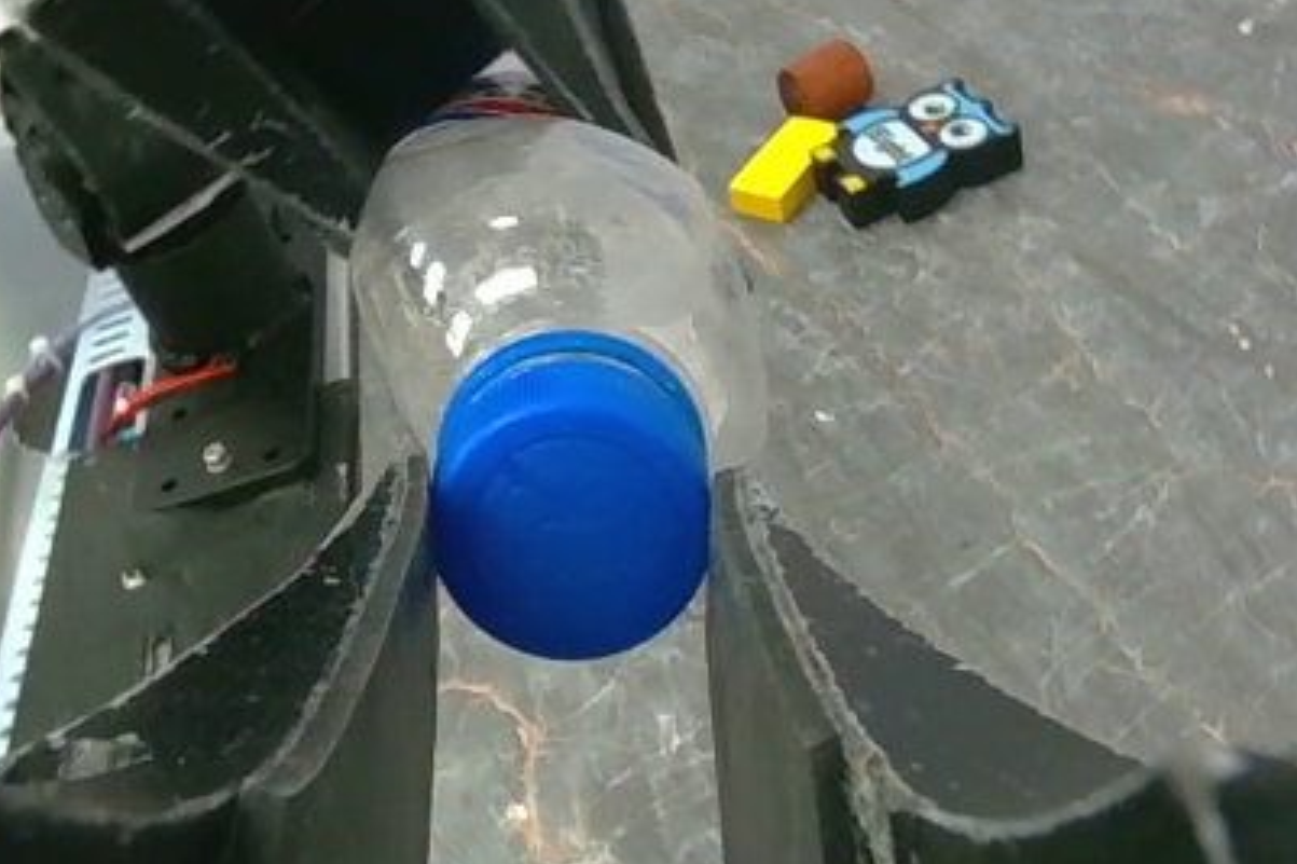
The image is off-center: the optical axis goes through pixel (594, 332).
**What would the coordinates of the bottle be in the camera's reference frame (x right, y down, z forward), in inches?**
(-0.2, -0.3, 7.0)

